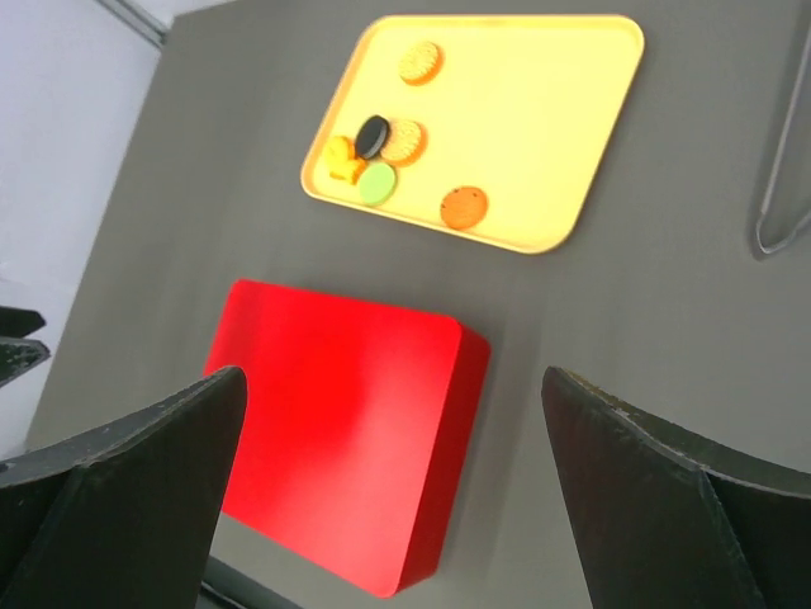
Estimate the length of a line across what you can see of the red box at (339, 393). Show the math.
True size: about 19.6 cm
Edges: (300, 554), (363, 301)
Size in pixels = sqrt((363 - 300)^2 + (554 - 301)^2) = 261 px
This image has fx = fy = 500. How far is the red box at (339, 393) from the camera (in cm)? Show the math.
Depth = focal length * true size / size in pixels = 500 * 19.6 / 261 = 37.5 cm
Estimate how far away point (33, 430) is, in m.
0.69
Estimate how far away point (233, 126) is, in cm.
65.0
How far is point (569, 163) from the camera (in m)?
0.42
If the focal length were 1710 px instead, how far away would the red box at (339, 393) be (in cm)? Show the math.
Depth = focal length * true size / size in pixels = 1710 * 19.6 / 261 = 128.4 cm
